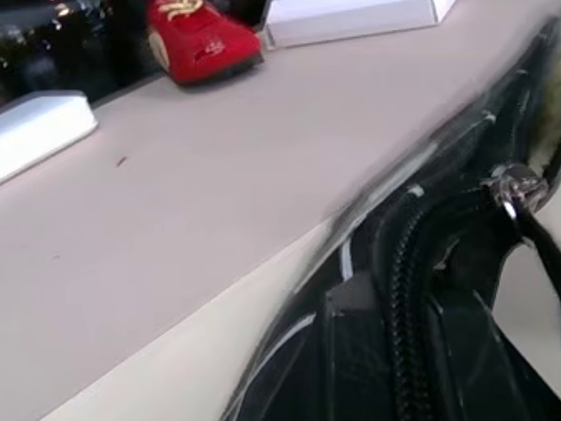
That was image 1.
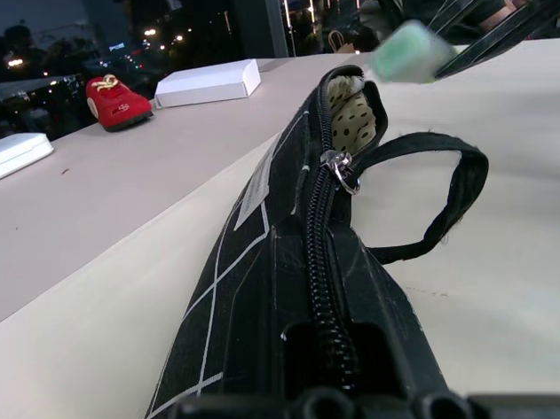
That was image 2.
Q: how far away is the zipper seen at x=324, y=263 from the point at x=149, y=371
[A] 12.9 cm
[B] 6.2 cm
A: [A] 12.9 cm
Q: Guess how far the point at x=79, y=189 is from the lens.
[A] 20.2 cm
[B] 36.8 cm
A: [B] 36.8 cm
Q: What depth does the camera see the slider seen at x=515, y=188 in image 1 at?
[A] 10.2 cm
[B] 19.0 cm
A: [A] 10.2 cm
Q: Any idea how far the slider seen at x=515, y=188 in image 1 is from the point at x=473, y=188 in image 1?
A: 0.9 cm
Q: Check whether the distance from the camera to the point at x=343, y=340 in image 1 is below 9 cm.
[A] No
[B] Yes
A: [B] Yes
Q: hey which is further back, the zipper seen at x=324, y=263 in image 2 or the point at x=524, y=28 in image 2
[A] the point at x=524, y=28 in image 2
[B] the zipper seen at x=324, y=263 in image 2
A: [A] the point at x=524, y=28 in image 2
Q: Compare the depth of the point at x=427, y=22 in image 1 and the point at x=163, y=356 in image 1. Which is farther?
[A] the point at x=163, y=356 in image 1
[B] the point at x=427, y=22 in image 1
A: [B] the point at x=427, y=22 in image 1
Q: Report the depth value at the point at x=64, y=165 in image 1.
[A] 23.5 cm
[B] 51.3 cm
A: [B] 51.3 cm
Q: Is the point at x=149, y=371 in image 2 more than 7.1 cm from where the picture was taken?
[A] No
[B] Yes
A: [B] Yes
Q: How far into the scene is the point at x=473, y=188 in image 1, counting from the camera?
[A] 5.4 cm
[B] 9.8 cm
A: [B] 9.8 cm
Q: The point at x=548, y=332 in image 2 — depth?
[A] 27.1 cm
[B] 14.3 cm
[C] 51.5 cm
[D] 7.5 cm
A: [B] 14.3 cm
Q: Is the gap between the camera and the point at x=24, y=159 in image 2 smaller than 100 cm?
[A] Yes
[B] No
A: [A] Yes
